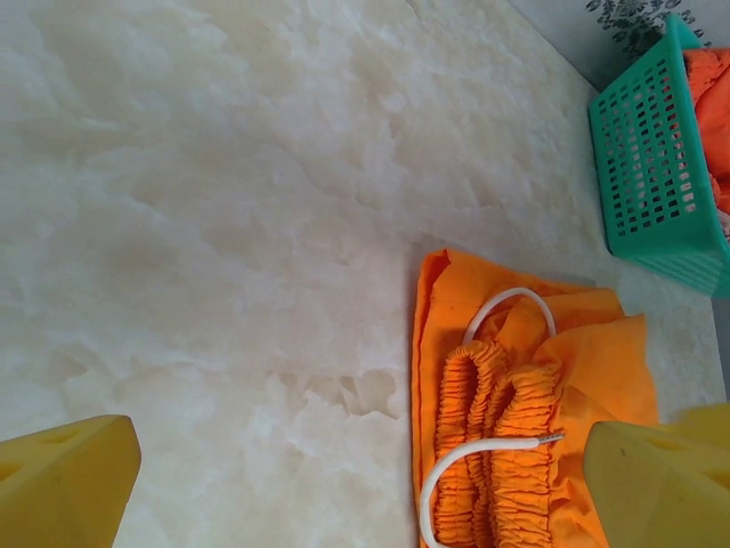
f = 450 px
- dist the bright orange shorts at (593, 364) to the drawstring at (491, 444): 9.6 cm
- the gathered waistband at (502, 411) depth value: 26.1 cm
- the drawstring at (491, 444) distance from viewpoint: 25.3 cm
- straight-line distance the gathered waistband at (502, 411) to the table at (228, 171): 20.4 cm
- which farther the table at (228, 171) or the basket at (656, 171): The basket
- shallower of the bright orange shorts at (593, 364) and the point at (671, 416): The bright orange shorts at (593, 364)
